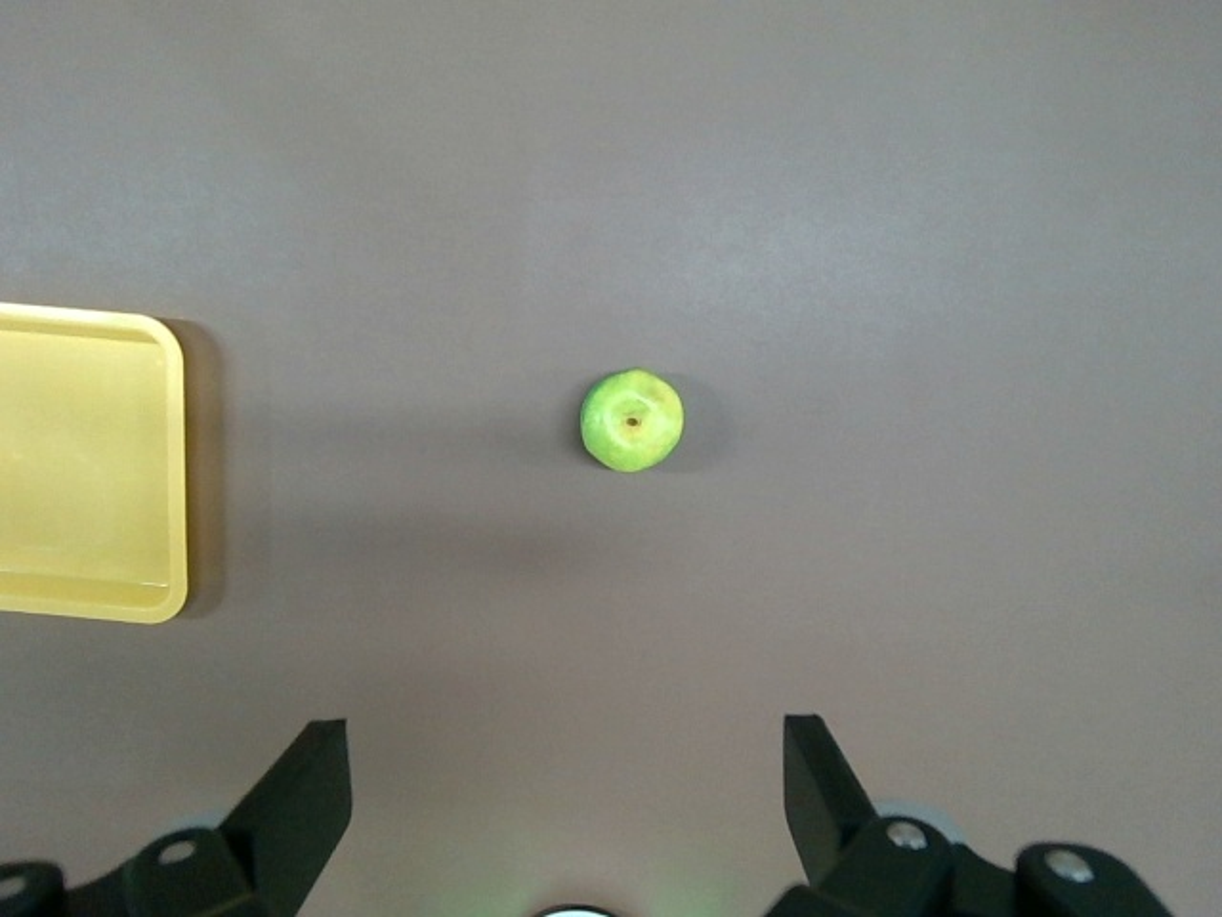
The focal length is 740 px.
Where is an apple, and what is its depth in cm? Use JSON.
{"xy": [631, 409], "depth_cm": 55.1}
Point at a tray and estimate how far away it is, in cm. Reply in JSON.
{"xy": [90, 381], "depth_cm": 62.2}
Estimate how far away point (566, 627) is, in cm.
65.0
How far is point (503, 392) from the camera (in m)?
0.616
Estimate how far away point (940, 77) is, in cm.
55.9
